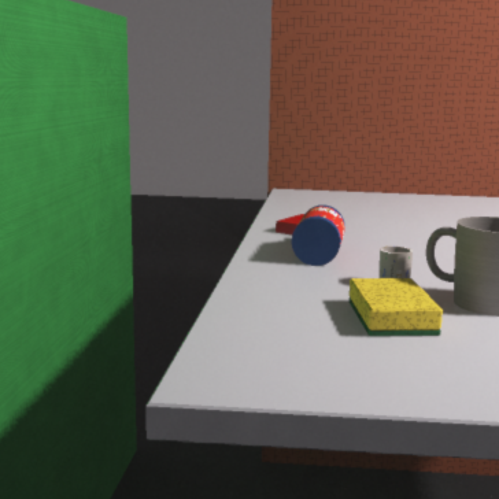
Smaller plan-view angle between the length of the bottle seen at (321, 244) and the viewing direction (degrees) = 11 deg
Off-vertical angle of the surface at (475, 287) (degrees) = 3 deg
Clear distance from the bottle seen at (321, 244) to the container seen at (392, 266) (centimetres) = 7.4 centimetres
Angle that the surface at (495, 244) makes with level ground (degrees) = 90 deg
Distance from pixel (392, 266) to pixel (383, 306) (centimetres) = 15.2 centimetres
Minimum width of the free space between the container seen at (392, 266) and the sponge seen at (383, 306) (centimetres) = 4.5 centimetres
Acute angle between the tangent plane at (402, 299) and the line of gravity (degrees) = 90 deg
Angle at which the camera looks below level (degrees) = 14 deg
